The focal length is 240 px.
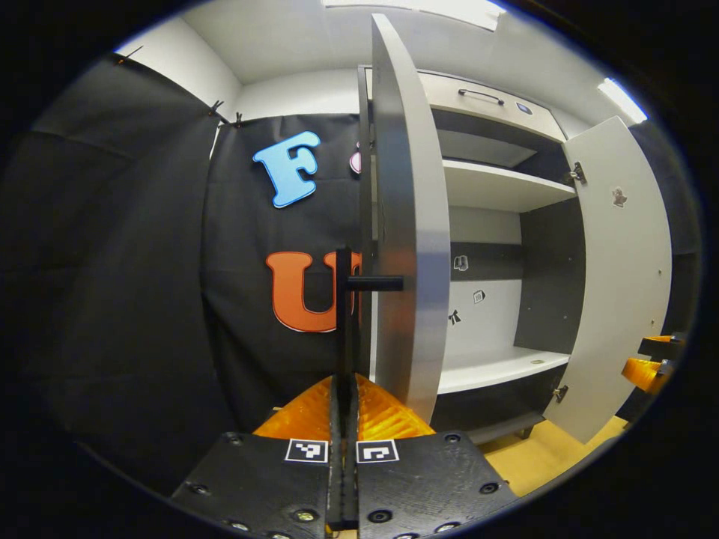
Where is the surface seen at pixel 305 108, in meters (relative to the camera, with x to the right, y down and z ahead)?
(-0.234, -0.821, 0.827)

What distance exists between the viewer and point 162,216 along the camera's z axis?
50.2cm

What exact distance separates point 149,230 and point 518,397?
47.17 inches

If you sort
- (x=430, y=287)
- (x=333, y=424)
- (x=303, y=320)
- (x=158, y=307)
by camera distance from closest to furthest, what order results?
(x=333, y=424) < (x=430, y=287) < (x=158, y=307) < (x=303, y=320)

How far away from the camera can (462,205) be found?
59.2 centimetres

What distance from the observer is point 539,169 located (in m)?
0.458

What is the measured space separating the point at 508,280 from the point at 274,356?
843 millimetres

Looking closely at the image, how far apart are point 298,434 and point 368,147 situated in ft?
1.246

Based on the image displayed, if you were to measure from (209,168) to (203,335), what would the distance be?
0.693 meters

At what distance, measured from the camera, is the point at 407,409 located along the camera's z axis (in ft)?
0.311

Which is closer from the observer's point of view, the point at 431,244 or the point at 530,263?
the point at 431,244

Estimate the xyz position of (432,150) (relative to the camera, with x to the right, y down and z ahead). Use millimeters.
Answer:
(41, -75, 113)

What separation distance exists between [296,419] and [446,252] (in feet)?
0.376

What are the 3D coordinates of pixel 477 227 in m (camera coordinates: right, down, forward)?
(0.339, -0.136, 0.621)

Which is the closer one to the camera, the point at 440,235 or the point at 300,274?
the point at 440,235

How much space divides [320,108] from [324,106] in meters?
0.026

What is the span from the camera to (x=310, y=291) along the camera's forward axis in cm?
80.5

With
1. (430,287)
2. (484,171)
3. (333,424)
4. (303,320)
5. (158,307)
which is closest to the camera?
(333,424)

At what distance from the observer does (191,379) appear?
1.801 feet

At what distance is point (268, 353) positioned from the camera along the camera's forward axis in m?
0.774

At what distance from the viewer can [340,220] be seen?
2.750ft

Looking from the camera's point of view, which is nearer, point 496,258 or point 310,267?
point 496,258

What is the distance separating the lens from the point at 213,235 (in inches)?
28.13
